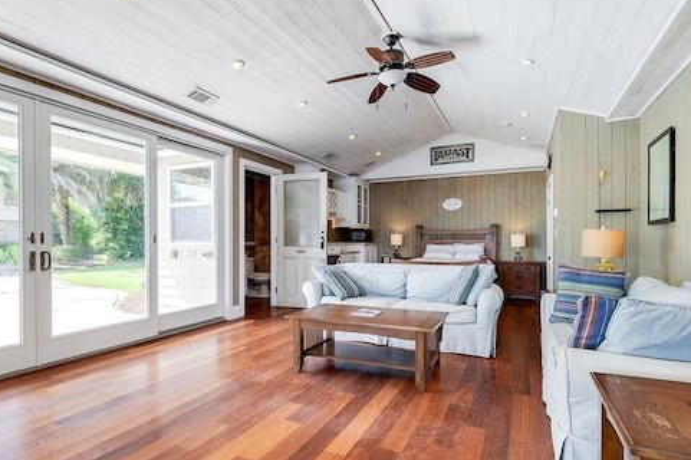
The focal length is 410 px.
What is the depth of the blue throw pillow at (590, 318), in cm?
183.1
